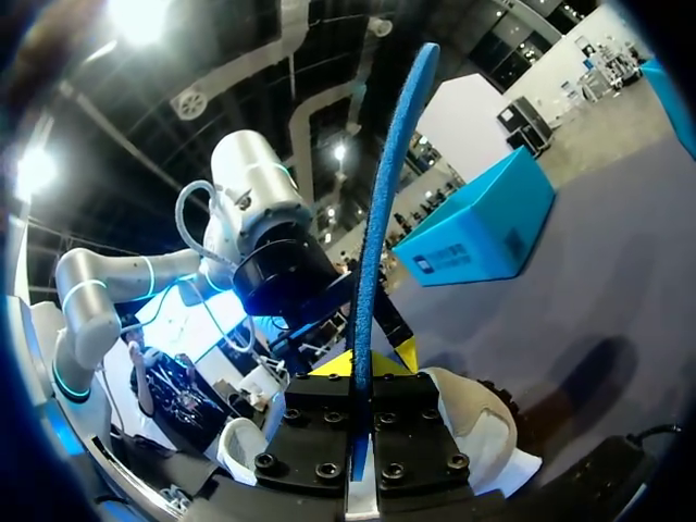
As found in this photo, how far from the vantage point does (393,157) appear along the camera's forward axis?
2.61 inches

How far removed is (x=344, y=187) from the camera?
785.1 cm

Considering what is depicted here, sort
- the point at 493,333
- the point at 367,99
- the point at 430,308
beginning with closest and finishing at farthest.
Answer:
the point at 493,333 < the point at 430,308 < the point at 367,99

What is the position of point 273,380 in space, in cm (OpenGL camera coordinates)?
(-170.3, -213.9, -374.0)

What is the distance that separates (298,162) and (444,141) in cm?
449.2

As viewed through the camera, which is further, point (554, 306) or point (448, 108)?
point (448, 108)

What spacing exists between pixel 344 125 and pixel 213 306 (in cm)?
680.4

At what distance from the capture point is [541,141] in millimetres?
3521

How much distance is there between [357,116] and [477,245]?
24.724ft

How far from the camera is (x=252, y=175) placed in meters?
0.22

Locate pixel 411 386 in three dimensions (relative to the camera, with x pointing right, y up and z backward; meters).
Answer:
(0.018, -0.045, -0.077)

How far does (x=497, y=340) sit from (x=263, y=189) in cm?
32.8

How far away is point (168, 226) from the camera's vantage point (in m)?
4.59

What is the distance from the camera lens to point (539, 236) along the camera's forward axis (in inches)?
13.20

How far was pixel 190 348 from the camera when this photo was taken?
4.412ft

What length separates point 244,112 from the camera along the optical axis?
4.18 metres

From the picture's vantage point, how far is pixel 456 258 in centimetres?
42.7

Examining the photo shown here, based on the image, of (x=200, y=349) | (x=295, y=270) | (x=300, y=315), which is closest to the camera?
(x=295, y=270)

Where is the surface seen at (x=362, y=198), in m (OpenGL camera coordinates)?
(-0.017, 2.430, -7.816)

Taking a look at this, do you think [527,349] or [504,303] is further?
[504,303]

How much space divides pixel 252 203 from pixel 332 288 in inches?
4.67

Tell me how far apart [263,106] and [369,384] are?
254.99 inches

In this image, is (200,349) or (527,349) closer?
(527,349)
